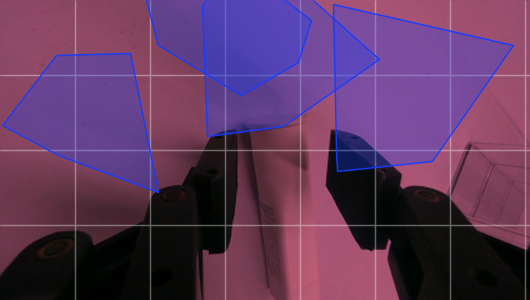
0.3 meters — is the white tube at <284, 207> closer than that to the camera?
yes
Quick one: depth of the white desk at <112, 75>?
About 0.100 meters from the camera.
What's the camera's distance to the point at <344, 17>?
0.144 meters.
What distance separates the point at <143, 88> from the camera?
Roughly 0.105 meters.
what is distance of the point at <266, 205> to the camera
The camera is 0.120 meters from the point at <266, 205>.
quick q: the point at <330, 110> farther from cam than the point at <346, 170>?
yes
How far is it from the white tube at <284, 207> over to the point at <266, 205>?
About 0.009 meters, straight-line.
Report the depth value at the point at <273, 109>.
It's 0.132 meters away.
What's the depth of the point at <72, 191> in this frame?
I'd say 0.098 meters.
